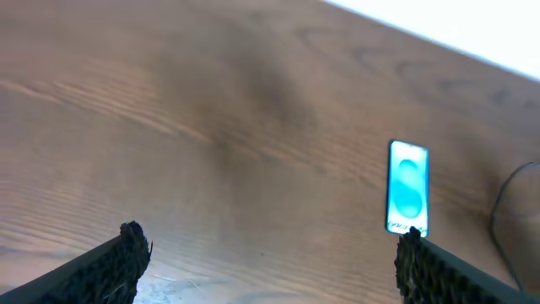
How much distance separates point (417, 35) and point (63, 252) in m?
0.710

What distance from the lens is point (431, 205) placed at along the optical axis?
0.472 metres

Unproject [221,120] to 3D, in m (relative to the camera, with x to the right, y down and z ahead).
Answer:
(-0.079, -0.049, 0.422)

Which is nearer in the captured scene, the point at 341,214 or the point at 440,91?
the point at 341,214

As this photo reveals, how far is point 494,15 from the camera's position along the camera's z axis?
507 millimetres

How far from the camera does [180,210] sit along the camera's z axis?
1.230 ft

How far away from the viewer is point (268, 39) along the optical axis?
48.0 cm

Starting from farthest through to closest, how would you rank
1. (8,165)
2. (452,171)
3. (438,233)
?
1. (452,171)
2. (438,233)
3. (8,165)

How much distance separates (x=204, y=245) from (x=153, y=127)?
0.598 ft

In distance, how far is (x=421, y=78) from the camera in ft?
1.776

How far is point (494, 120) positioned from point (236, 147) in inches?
21.03

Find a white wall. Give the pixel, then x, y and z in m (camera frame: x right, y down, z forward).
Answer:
(472, 35), at (0.408, -0.239, 0.553)

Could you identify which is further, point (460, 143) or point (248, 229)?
point (460, 143)

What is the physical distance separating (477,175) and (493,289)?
1.853ft

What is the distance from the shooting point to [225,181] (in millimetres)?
400

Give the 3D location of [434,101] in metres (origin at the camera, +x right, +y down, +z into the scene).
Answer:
(0.316, -0.099, 0.534)

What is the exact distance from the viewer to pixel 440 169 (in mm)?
496

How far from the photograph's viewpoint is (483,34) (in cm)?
54.8
